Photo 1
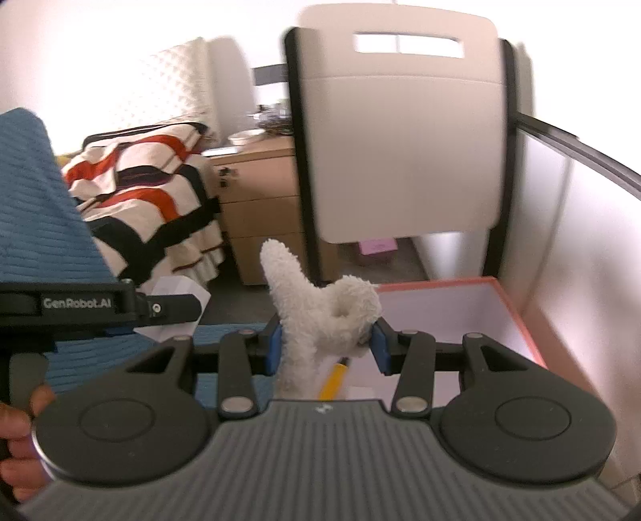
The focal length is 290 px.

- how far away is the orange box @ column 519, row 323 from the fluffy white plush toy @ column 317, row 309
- 35.4 cm
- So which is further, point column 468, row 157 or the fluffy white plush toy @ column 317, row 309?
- point column 468, row 157
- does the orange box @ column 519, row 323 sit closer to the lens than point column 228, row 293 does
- yes
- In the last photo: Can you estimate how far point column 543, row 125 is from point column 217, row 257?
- 110.0 cm
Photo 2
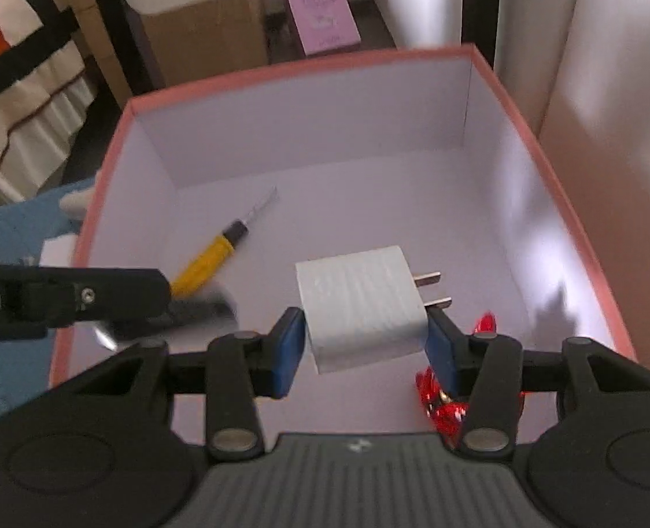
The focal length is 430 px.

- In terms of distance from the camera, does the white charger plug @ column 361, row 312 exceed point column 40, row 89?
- no
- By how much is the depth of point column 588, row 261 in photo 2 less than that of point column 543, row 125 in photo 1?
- 10.6 cm
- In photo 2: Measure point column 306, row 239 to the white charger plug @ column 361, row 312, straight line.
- 23.6 cm
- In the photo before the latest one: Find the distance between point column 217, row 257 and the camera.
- 110.2 cm
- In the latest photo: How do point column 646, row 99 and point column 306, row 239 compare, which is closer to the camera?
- point column 646, row 99
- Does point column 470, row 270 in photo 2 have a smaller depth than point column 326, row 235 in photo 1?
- yes
